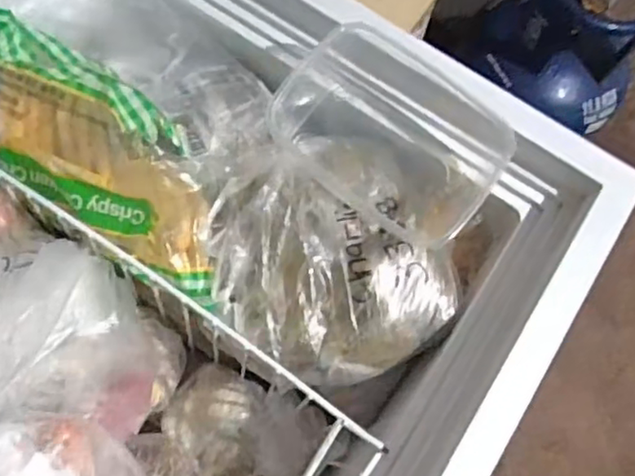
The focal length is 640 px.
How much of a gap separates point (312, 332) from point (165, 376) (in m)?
0.200

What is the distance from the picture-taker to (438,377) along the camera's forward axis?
22.18 inches

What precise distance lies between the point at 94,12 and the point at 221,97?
15.0cm

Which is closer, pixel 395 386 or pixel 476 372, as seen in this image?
pixel 476 372

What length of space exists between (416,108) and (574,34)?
0.545 metres

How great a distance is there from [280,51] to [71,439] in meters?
0.405

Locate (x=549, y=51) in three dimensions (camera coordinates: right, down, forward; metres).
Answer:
(0.366, -0.294, 1.021)

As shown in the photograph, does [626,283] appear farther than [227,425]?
Yes

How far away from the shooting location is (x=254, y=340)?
1.898 ft

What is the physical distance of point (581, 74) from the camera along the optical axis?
1.032 meters

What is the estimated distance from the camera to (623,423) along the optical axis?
1.255m

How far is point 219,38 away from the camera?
64.9cm

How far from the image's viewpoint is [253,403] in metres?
0.684

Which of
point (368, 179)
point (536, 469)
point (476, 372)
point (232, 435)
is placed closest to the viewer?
point (476, 372)

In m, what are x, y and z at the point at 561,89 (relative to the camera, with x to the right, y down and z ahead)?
(0.391, -0.239, 1.041)

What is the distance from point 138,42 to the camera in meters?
0.645

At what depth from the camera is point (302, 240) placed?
574mm

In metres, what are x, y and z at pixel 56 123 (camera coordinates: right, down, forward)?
(-0.239, -0.105, 0.576)

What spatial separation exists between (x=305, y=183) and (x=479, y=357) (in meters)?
0.218

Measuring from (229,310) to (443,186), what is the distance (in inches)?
9.22

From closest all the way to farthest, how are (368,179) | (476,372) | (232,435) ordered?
(476,372)
(368,179)
(232,435)

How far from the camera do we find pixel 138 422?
611mm

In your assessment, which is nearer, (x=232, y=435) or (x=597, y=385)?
(x=232, y=435)
